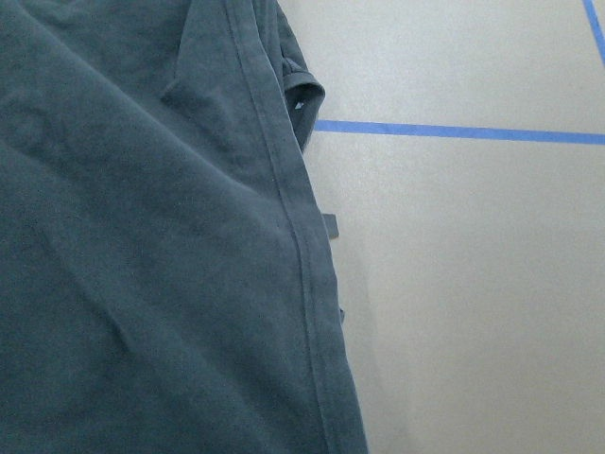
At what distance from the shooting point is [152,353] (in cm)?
24.0

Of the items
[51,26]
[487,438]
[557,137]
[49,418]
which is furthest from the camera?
[557,137]

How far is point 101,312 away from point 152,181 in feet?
0.277

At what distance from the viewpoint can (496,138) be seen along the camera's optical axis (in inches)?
13.72

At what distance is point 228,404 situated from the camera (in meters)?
0.233

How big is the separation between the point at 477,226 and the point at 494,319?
67 mm

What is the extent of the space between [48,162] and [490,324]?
308mm

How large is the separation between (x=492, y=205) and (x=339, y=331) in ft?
0.512

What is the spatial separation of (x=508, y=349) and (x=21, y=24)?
1.292ft

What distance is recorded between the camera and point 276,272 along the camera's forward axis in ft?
0.856

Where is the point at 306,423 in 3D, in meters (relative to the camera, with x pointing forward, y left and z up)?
(0.234, -0.002, -0.106)

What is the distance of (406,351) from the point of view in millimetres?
278

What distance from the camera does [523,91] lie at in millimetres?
370

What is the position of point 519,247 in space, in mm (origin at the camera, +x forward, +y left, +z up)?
(313, -155, -16)

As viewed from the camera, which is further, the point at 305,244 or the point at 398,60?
the point at 398,60

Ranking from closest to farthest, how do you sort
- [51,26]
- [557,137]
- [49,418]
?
[49,418] < [51,26] < [557,137]

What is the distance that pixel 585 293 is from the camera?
1.000 feet

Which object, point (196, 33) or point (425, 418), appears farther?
point (196, 33)

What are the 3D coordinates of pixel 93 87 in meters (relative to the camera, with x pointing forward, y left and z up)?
(0.285, 0.137, 0.090)

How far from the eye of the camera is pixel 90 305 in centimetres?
25.3

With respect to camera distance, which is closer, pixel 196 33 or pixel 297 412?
pixel 297 412

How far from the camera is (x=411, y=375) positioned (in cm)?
27.3
